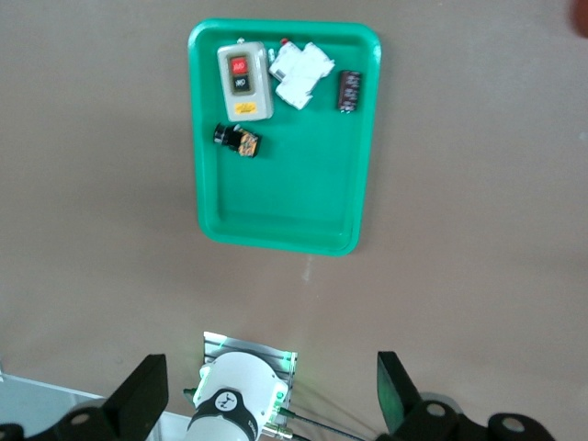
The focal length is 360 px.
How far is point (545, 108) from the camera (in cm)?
47.0
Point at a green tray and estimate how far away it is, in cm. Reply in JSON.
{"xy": [277, 138], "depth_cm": 54.6}
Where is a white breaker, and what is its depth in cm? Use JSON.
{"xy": [302, 74], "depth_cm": 47.9}
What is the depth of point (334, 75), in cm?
49.8
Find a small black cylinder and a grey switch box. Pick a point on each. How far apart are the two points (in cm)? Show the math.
Small black cylinder: at (349, 90), depth ≈ 48.0 cm
Grey switch box: at (243, 83), depth ≈ 47.8 cm
Offset across the image ≈ 14.3 cm
Depth offset = 48.0 − 47.8 = 0.2 cm
Total distance = √(offset across the image² + depth offset²) = √(14.3² + 0.2²) = 14.3 cm
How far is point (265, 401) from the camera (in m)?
0.67
